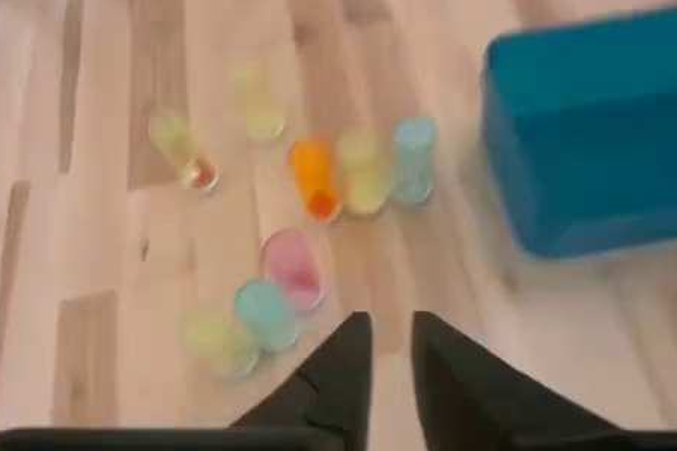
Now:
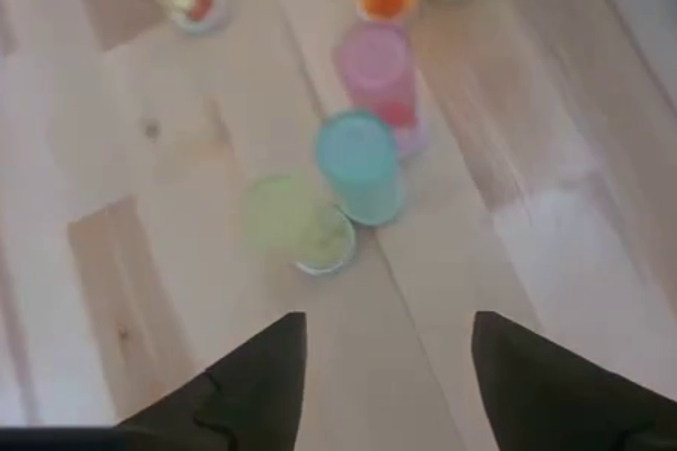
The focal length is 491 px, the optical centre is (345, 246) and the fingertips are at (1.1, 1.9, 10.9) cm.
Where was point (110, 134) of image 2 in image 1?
[114, 246]
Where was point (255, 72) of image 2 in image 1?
[225, 230]
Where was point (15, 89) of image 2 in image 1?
[59, 198]
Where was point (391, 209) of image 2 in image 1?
[287, 343]
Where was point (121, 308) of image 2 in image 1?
[80, 371]
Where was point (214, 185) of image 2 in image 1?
[174, 297]
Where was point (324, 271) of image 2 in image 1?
[230, 375]
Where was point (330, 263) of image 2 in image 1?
[235, 371]
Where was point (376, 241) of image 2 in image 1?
[272, 362]
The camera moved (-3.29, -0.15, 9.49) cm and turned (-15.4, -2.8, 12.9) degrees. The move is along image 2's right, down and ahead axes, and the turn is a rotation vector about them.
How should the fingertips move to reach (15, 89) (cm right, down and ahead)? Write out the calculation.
In image 1: (59, 198)
Lens distortion: small
Corrected for the turn = (59, 198) rotated by (15.4, 2.8, -12.9) degrees = (60, 128)
Disparity in x = 60 - 15 = 45 px
Pixels from centre = 60 - 345 = -285 px
Depth = (focal length × move right - pixels from centre × move ahead) / disparity = (491 × (-3.29) - (-285) × 9.49) / 45 = (-1615.39 - (-2704.65)) / 45 = 1089.26 / 45 = 24.2 cm
Right of the camera ≈ -16.5 cm
Down from the camera ≈ -7.9 cm
Offset = (right, down, depth) - fingertips = (-16.5, -7.9, 24.2) - (1.1, 1.9, 10.9) = (-17.6, -9.8, 13.3) cm
Between the fingers? no
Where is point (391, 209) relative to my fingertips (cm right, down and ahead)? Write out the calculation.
In image 1: (287, 343)
Lens distortion: small
Corrected for the turn = (287, 343) rotated by (15.4, 2.8, -12.9) degrees = (320, 218)
Disparity in x = 320 - 391 = -71 px
Pixels from centre = 320 - 345 = -25 px
Depth = (focal length × move right - pixels from centre × move ahead) / disparity = (491 × (-3.29) - (-25) × 9.49) / (-71) = (-1615.39 - (-237.25)) / (-71) = -1378.14 / (-71) = 19.4 cm
Right of the camera = (x - centre x) × depth / focal length = (391 - 345) × 19.4 / 491 = 1.8 cm
Down from the camera = (y - centre y) × depth / focal length = (209 - 246) × 19.4 / 491 = -1.5 cm
Offset = (right, down, depth) - fingertips = (1.8, -1.5, 19.4) - (1.1, 1.9, 10.9) = (0.7, -3.4, 8.5) cm
Between the fingers? no
